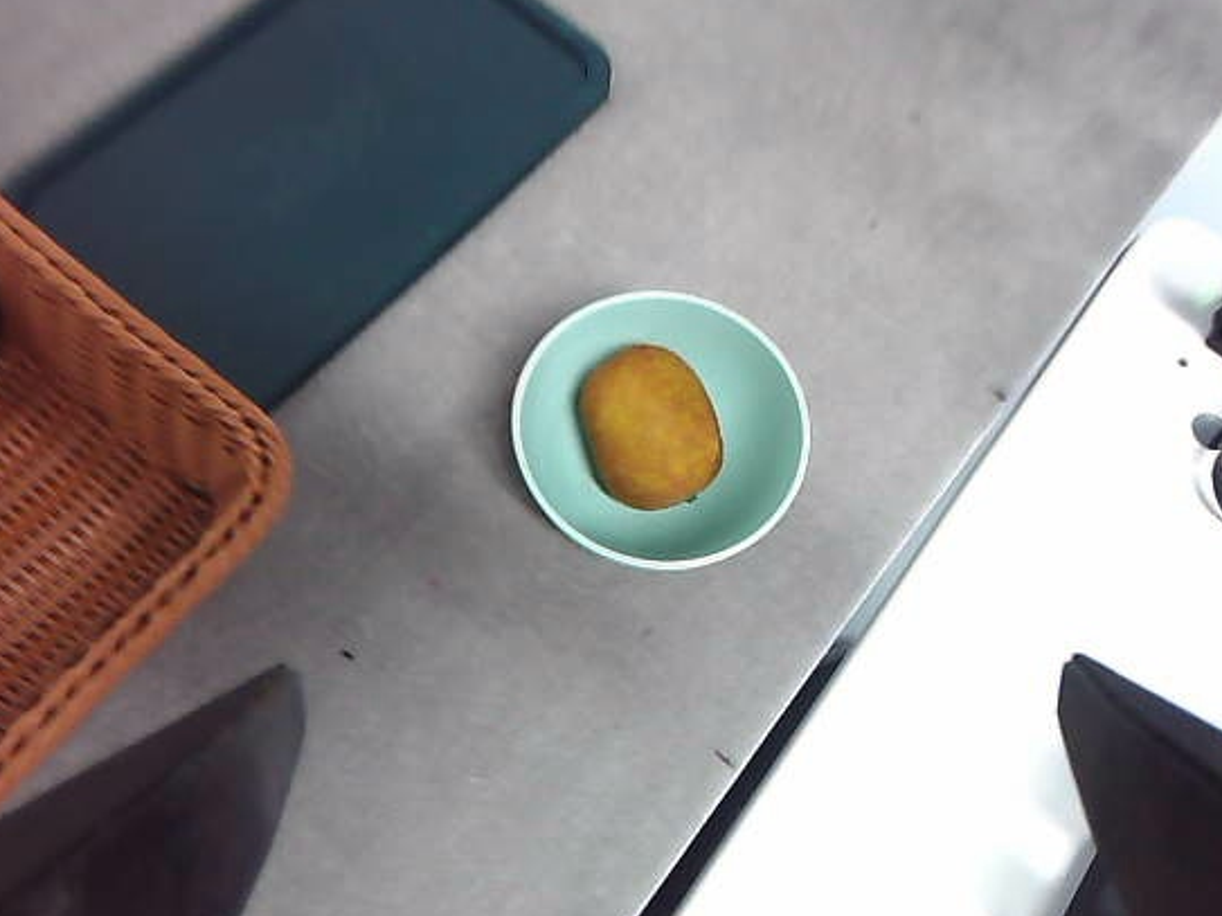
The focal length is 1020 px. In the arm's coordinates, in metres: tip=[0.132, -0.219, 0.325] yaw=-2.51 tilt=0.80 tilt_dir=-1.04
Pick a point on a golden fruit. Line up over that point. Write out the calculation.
Golden fruit: at (649, 426)
Spot straight below the gripper: (611, 846)
Offset right in the picture ~ 0.010 m
Offset up in the picture ~ 0.161 m
Picture right, in the arm's axes = (cos(yaw), sin(yaw)) = (cos(-2.51), sin(-2.51)) = (-0.807, -0.590)
Picture up, in the arm's axes = (-sin(yaw), cos(yaw)) = (0.590, -0.807)
Move = offset right * picture right + offset up * picture up = 0.010 * (-0.807, -0.590) + 0.161 * (0.590, -0.807) = (0.087, -0.136) m
Target = tip + move = (0.132, -0.219) + (0.087, -0.136) = (0.219, -0.355) m
Length of the move = sqrt(0.087**2 + (-0.136)**2) = 0.161 m
Lined up already (within 0.02 m)? 0.161 >= 0.02, so no
